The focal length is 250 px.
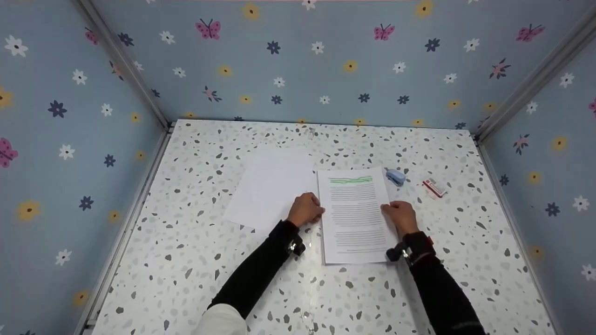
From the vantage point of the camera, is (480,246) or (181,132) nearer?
(480,246)

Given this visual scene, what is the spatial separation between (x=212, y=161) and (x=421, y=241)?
0.67m

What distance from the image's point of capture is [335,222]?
71.8 centimetres

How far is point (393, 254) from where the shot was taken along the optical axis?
626 mm

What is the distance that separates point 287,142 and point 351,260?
1.456 feet

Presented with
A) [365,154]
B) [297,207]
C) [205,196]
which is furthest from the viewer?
[365,154]

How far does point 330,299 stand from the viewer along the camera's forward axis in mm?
616

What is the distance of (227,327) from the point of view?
391 mm

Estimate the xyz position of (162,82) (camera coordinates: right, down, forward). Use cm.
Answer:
(-46.5, -28.6, 79.9)

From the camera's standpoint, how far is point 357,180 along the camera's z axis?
2.607 ft

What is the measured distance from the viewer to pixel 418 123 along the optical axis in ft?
2.98

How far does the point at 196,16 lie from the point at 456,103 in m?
0.83

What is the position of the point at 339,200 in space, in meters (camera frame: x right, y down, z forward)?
(0.108, 0.093, 0.756)

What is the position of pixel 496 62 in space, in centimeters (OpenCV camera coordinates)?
(54.6, -30.9, 69.9)

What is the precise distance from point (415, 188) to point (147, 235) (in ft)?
2.68

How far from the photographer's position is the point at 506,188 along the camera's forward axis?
834mm

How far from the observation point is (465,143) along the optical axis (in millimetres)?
893

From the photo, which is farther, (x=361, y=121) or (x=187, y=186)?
(x=361, y=121)

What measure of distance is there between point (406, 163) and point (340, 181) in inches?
9.73

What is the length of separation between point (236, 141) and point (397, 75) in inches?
22.57

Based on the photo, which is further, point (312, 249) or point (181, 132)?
point (181, 132)

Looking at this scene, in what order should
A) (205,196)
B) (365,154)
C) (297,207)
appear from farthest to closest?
(365,154) > (205,196) > (297,207)

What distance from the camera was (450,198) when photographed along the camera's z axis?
776 mm
